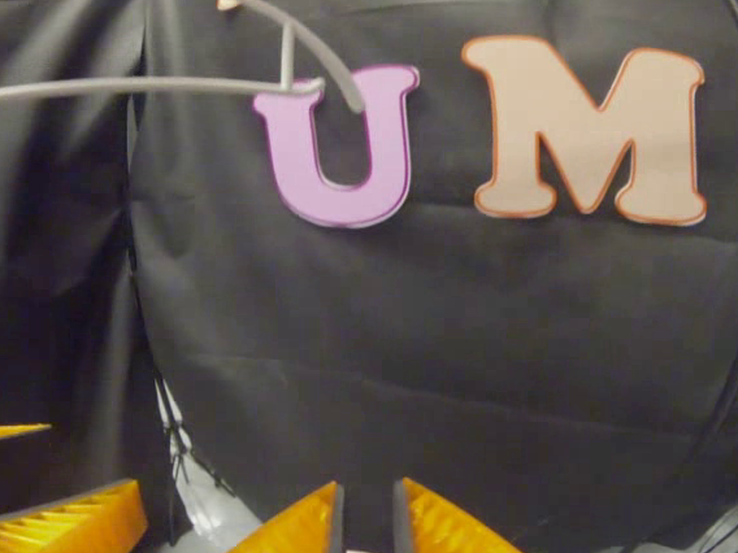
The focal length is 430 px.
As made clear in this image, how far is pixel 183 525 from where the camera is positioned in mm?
851

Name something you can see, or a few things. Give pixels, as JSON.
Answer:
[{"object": "bare pale hanger", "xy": [101, 35]}]

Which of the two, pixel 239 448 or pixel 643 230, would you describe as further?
pixel 239 448

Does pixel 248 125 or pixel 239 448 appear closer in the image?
pixel 248 125

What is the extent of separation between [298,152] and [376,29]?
26.5 centimetres

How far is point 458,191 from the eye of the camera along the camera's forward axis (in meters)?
0.56

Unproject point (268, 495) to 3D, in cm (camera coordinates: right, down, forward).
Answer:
(-23.8, 57.6, 82.6)

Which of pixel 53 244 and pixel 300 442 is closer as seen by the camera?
pixel 53 244

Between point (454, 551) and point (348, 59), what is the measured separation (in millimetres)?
676

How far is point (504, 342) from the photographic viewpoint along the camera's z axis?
0.59m

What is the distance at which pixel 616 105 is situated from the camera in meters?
0.45

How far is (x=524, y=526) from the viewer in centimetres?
65.5

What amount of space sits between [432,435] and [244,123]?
697 millimetres

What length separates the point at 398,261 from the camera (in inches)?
24.38

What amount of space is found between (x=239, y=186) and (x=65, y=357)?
0.49 metres

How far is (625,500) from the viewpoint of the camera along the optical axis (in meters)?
0.57

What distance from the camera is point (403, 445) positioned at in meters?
0.68

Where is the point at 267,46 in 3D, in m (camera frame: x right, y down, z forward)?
(-0.175, -0.469, 0.615)
